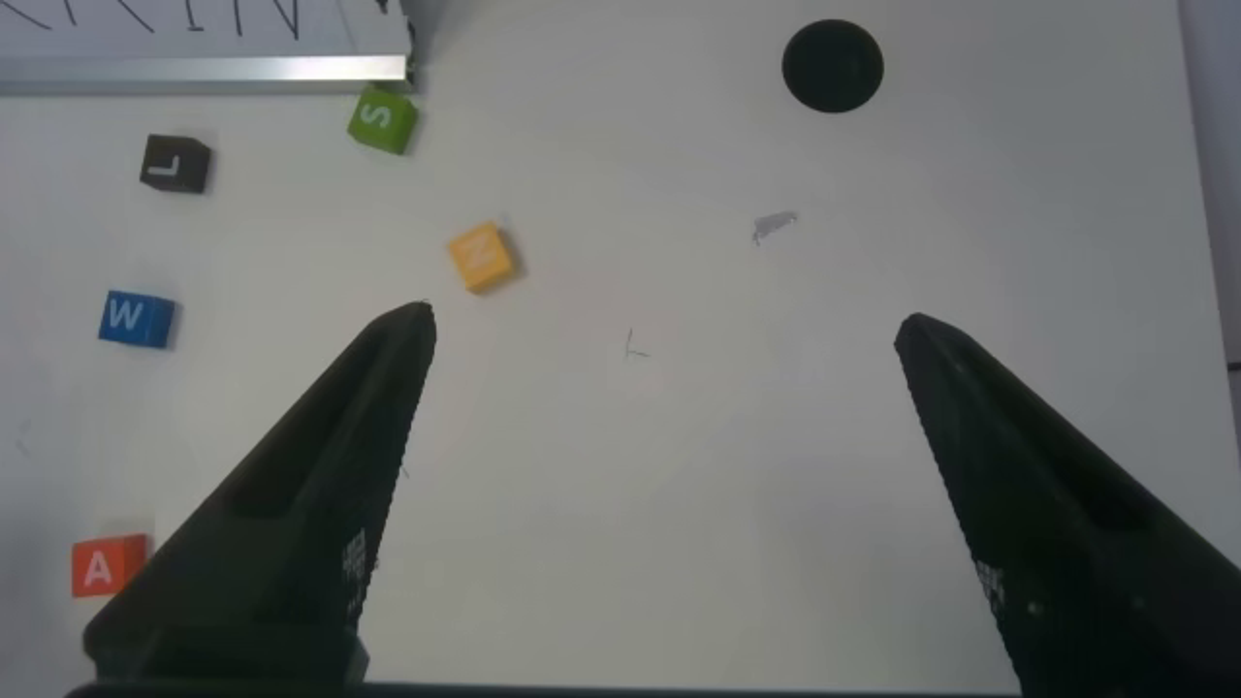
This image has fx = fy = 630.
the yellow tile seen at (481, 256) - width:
3.4 cm
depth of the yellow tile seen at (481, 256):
35.0 cm
